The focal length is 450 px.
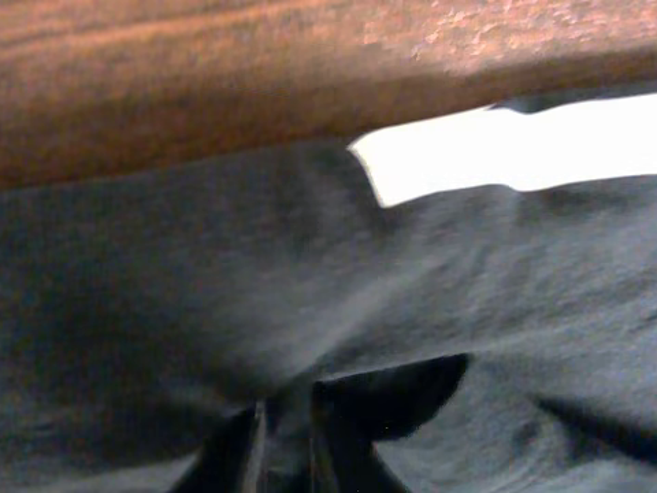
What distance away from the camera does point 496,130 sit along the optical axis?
89mm

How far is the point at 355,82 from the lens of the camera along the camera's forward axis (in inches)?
3.19

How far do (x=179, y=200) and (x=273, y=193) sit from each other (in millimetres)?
17

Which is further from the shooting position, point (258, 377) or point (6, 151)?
point (258, 377)

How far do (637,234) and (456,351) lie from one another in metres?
0.048

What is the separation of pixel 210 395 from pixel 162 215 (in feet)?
0.131

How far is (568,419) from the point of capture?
0.127m

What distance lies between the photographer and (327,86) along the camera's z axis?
8.0 centimetres

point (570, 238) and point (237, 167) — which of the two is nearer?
point (237, 167)

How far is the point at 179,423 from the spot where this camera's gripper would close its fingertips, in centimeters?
2.4

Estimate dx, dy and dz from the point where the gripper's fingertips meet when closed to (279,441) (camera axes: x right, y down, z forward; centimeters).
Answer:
(-0.2, 1.0, 0.4)

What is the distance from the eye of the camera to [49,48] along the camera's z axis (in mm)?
68

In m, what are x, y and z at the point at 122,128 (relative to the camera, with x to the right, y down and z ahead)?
(-0.036, -0.021, 0.075)

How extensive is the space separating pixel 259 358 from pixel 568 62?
0.084 meters

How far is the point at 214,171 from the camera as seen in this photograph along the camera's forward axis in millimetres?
79

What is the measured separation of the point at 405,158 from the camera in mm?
86

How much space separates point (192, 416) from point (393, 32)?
0.086 m

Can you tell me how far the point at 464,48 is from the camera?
8.4 centimetres

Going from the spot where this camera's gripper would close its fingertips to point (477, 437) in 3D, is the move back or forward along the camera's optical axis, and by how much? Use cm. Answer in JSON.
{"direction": "forward", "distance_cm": 2.2}

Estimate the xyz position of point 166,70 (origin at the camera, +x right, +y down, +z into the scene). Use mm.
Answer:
(-28, -30, 73)

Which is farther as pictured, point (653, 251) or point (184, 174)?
point (653, 251)

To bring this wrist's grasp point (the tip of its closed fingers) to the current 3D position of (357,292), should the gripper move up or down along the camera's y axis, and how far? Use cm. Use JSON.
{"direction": "up", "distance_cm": 2.5}

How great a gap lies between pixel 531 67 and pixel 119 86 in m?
0.076

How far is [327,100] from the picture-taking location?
0.266 ft

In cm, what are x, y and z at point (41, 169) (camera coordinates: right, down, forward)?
(-5.0, -1.4, 7.4)
